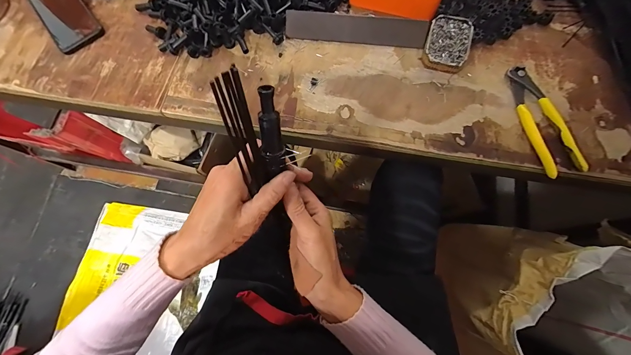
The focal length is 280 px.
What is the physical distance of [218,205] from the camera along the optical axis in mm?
242

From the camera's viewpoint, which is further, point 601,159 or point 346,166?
point 346,166

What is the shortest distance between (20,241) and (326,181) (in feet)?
4.020

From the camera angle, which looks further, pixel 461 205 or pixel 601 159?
pixel 461 205

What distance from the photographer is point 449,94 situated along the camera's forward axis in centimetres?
41.0

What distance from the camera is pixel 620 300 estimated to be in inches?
19.49

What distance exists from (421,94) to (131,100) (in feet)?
1.443

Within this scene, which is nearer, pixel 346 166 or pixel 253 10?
pixel 253 10

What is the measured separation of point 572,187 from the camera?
0.714 metres

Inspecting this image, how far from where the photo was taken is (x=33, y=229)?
1.104m

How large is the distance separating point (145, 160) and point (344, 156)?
730 mm

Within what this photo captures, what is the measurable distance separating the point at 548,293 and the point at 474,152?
0.691 feet

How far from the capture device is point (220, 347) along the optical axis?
0.408m

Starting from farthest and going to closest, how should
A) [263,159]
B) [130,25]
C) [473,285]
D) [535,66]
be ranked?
[473,285], [130,25], [535,66], [263,159]

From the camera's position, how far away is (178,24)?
17.83 inches

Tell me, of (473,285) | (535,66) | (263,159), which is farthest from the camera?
(473,285)

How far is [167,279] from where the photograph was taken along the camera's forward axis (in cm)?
24.9

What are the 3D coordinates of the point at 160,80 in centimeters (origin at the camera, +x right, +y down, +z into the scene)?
(-24.4, -15.3, 43.7)

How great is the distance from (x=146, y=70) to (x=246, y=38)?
0.552 ft

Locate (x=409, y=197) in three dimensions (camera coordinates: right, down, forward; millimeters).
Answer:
(140, 31, 416)

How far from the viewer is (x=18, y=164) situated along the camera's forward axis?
1179 mm

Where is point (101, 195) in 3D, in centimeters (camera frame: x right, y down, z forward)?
(-91.4, 7.9, 118.8)

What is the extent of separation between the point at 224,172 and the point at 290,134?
0.179 metres
